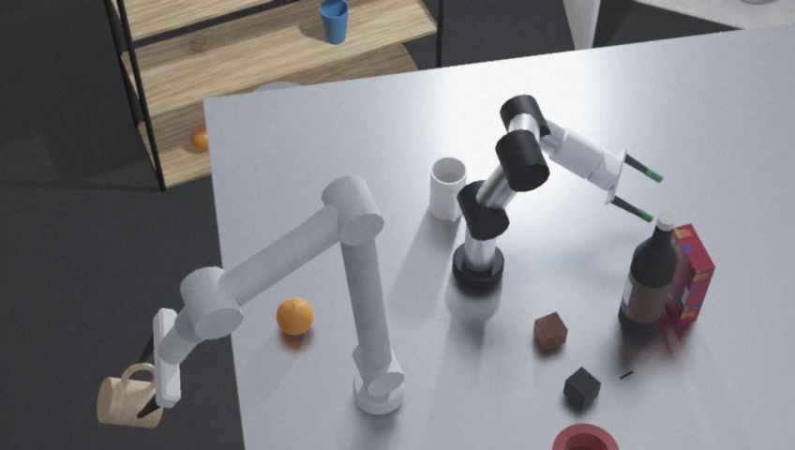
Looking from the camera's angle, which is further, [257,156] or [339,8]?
[339,8]

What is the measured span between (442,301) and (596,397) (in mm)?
334

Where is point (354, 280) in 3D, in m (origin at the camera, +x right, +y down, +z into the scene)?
(-0.064, 0.083, 1.883)

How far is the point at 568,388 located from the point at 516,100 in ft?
1.73

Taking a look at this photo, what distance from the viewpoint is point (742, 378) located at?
2237mm

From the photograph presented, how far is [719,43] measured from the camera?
274.1cm

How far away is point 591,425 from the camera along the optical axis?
2126 mm

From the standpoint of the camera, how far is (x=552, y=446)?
210.2 cm

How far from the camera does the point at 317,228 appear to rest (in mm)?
1741

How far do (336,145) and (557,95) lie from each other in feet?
1.58

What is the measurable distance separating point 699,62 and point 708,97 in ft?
0.33

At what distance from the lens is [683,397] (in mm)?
2213

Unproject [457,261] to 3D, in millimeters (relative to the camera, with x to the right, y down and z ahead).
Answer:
(111, 67, 2346)

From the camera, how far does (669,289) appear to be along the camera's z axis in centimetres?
229.7

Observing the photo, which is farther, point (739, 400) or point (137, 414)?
point (739, 400)

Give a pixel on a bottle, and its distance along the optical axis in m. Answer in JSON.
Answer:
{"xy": [649, 278], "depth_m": 2.153}

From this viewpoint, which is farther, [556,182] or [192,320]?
[556,182]

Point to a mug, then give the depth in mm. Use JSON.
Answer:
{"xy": [127, 399], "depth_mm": 1908}

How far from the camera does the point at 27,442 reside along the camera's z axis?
3122mm
